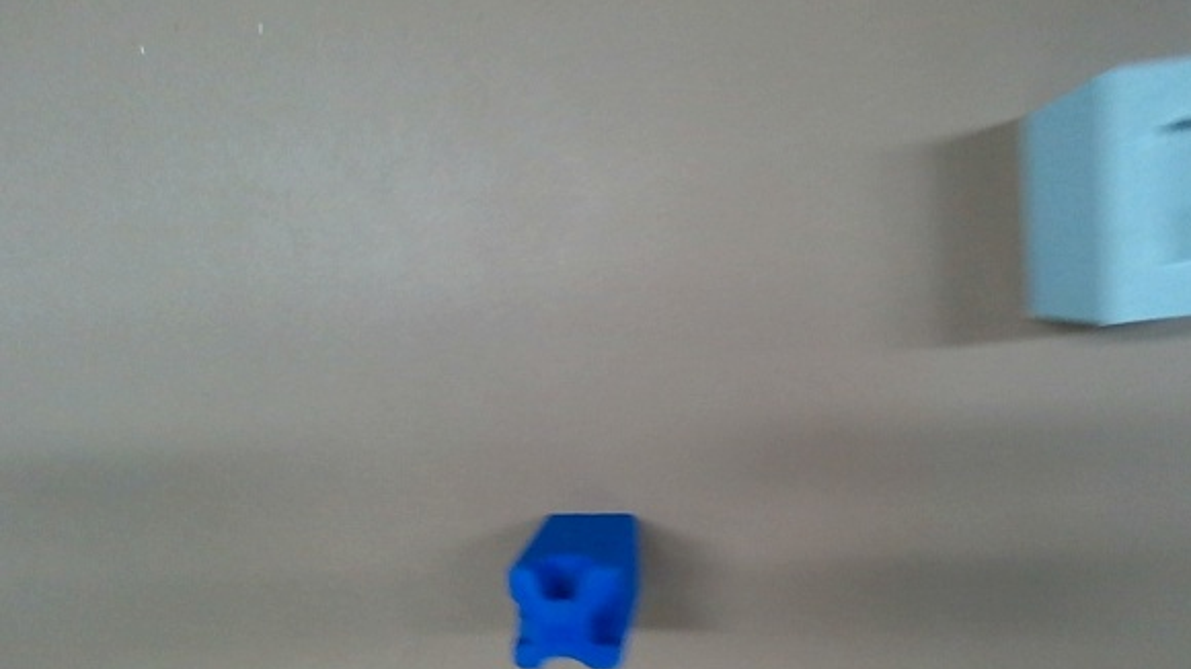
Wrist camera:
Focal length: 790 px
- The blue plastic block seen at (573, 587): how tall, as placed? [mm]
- about 88 mm
